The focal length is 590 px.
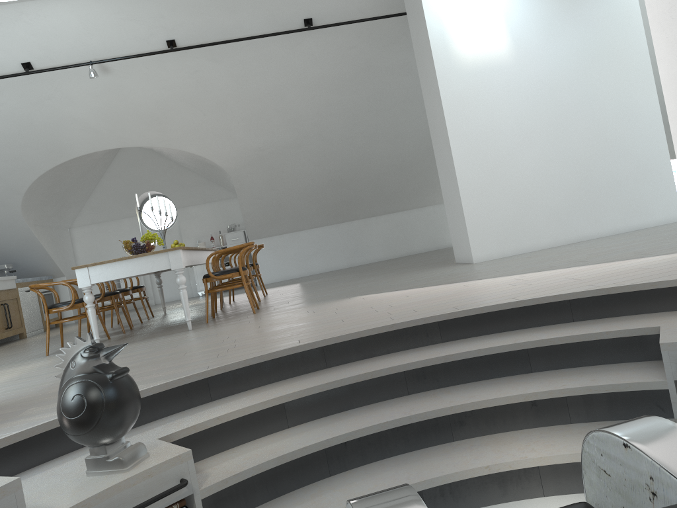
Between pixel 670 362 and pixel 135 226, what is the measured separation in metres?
11.1

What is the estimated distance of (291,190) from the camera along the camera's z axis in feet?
35.3

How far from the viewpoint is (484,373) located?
323 cm

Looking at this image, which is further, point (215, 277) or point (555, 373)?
point (215, 277)

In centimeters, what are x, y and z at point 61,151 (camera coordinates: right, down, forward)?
(-423, -130, 895)

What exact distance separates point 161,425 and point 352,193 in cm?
852

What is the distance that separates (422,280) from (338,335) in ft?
8.65

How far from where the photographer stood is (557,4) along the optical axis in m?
7.02

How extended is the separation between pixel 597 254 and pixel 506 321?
210cm

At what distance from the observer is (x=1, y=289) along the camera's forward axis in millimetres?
8920

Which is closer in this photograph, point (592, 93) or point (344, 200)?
point (592, 93)

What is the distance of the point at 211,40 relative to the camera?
26.4 feet

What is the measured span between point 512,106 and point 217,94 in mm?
4318

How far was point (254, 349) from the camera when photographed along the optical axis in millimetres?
3635

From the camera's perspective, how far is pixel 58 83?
26.4 feet

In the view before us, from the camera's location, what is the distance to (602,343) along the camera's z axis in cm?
308

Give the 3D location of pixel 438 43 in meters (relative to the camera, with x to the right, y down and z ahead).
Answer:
(1.17, -2.26, 6.86)

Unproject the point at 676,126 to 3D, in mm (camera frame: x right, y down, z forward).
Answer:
(2334, -759, 4053)

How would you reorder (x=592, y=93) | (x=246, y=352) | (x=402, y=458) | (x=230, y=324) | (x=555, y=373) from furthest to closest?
(x=592, y=93), (x=230, y=324), (x=246, y=352), (x=555, y=373), (x=402, y=458)

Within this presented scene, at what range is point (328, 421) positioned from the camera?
3.03 meters

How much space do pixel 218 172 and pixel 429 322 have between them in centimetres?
764

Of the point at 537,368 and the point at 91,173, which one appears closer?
the point at 537,368

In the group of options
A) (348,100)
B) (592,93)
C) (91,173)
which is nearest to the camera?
(592,93)
